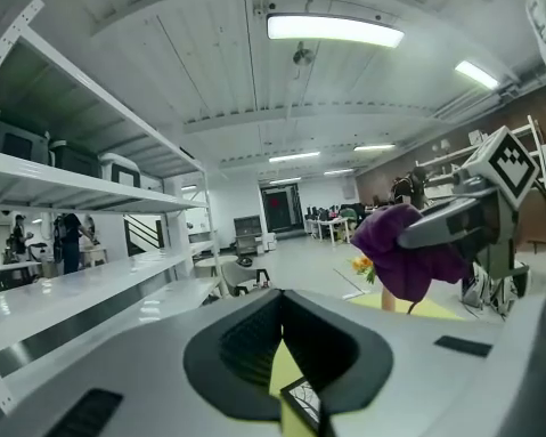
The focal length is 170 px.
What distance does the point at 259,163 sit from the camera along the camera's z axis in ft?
14.439

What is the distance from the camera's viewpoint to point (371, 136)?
384.8 centimetres

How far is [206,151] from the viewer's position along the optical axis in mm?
3469

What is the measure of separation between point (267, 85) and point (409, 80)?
2.205 metres

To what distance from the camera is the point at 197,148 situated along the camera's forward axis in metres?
3.014

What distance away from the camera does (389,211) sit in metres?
0.169

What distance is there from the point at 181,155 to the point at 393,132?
491.0 cm

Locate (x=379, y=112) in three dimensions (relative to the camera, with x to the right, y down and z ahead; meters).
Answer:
(1.908, -1.875, 2.458)

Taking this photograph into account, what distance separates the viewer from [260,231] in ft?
17.657

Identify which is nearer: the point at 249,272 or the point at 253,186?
the point at 249,272

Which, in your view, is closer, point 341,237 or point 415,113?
point 415,113

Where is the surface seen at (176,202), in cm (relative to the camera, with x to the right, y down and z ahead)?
(-71.8, -11.2, 117.2)

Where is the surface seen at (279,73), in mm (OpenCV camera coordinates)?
(83, -1753, 1682)

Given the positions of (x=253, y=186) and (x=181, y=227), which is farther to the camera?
(x=253, y=186)

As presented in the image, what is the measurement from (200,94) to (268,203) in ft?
14.185

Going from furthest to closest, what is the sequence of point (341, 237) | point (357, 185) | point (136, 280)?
1. point (357, 185)
2. point (341, 237)
3. point (136, 280)

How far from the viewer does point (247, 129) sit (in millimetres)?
2945

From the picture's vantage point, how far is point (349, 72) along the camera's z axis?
1.700 meters

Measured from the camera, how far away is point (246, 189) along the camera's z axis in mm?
5396

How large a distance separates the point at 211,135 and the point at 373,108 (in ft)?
9.876

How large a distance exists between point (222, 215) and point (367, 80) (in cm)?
491.8

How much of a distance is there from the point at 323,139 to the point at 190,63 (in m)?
3.353

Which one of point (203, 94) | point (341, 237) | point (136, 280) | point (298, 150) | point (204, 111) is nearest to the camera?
point (136, 280)
